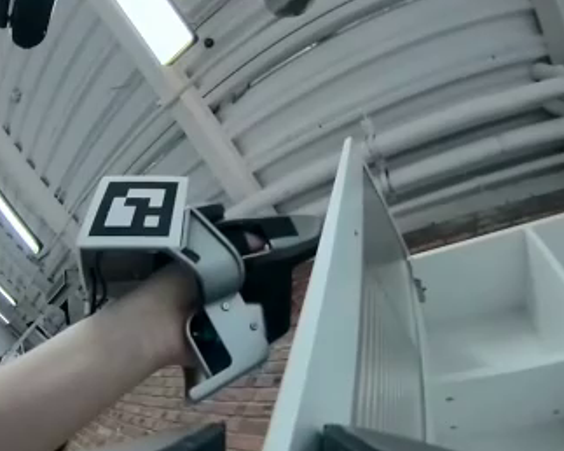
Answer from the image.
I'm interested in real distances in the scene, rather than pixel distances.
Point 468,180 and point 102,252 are 127.5 cm apart.
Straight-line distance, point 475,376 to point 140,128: 206.0 cm.
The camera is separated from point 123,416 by 103.7 cm.
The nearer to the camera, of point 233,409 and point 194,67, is point 233,409.
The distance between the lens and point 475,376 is 27.9 cm.
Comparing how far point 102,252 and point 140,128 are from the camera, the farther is point 140,128.
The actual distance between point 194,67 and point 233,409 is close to 173.7 cm.
